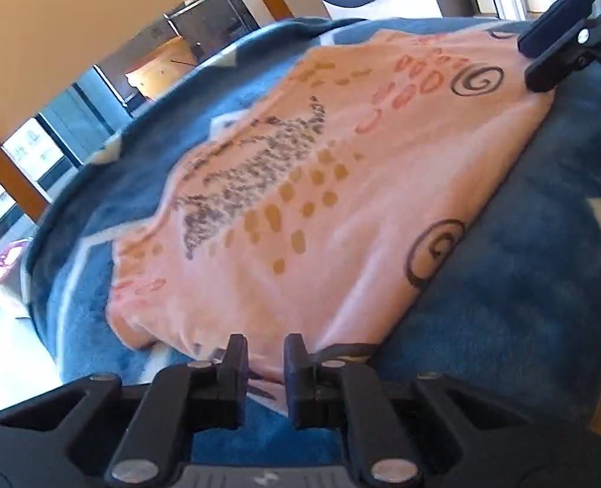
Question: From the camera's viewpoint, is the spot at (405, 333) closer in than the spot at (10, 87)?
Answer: yes

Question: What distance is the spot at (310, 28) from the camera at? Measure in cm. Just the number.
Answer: 43.9

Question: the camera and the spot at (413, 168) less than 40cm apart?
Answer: yes

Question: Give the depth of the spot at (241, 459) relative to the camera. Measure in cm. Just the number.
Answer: 15.2

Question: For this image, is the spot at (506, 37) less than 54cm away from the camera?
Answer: yes

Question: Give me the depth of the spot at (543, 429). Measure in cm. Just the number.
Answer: 6.6

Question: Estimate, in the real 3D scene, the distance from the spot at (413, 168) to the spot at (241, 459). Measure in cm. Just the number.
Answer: 14.5

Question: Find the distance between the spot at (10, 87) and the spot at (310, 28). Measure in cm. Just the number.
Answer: 31.7

